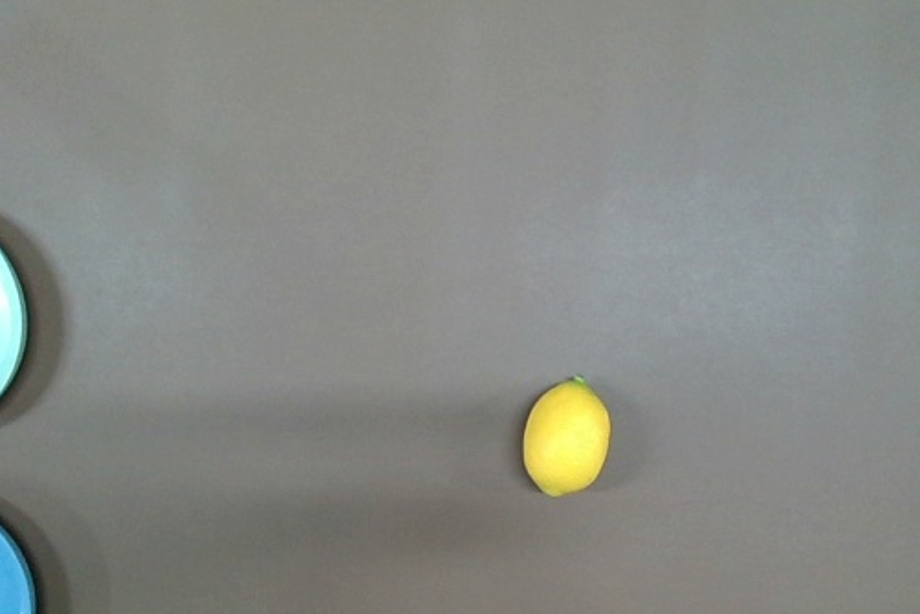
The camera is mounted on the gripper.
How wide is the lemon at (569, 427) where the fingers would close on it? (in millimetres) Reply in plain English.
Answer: From the image, the width of the lemon at (569, 427) is estimated at 74mm.
